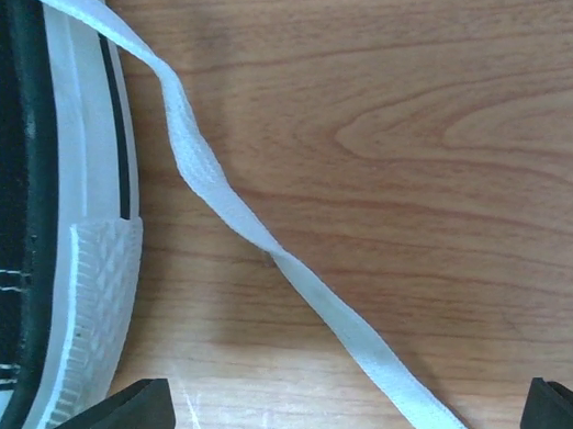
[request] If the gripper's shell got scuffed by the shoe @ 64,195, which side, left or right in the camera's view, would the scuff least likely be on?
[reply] right
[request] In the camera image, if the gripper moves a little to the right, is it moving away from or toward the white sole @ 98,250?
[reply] away from
